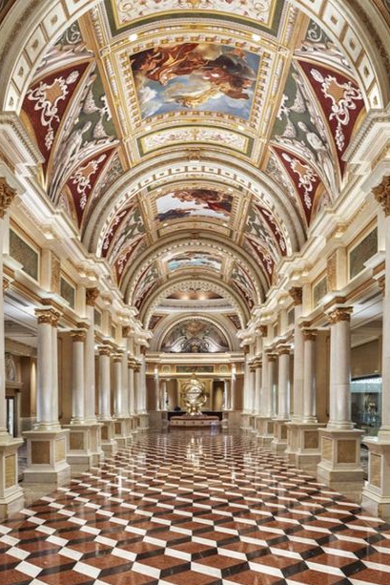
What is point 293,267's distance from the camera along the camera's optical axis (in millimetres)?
18028

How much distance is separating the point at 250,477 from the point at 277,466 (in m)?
2.62

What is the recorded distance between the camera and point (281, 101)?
14.4m

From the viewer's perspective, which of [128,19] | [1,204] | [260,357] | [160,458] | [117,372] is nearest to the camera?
[1,204]

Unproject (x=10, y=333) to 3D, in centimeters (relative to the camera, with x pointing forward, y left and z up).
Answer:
(1887, 577, -129)

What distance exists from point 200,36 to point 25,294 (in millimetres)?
6678

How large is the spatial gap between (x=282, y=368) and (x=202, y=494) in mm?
10418

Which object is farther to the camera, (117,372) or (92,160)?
(117,372)

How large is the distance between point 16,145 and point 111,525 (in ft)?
19.9

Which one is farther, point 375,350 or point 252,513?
point 375,350

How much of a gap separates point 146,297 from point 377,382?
17252mm

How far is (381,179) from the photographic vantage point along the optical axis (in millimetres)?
9743

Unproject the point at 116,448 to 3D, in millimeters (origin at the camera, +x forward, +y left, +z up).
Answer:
(22077, 2850, -5658)

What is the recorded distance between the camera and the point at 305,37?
11.7m

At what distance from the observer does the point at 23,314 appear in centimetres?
1481

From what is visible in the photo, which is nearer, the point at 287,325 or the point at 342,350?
the point at 342,350

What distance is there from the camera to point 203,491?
11945 mm

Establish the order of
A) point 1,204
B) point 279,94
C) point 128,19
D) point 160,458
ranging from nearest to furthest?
point 1,204 → point 128,19 → point 279,94 → point 160,458

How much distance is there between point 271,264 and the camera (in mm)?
26090

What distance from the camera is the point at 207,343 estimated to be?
51.9m

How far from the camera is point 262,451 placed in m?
21.1

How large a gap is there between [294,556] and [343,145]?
8.85m

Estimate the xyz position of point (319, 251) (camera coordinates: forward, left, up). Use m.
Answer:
(15.70, -3.24, 1.06)
